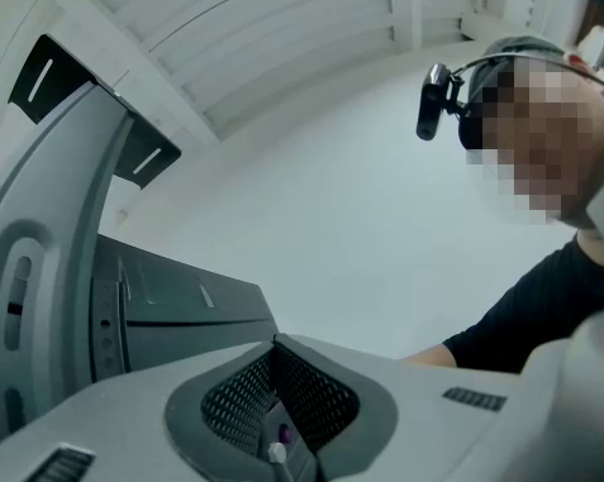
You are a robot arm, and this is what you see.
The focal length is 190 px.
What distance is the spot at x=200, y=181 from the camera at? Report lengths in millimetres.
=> 1056 millimetres
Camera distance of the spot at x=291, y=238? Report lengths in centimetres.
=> 83.7 centimetres
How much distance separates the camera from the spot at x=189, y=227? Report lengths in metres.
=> 0.988 metres
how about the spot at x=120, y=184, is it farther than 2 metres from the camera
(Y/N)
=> N
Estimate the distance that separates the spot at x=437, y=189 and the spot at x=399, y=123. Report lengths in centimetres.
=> 41.3 centimetres
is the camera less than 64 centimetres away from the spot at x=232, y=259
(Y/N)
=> N
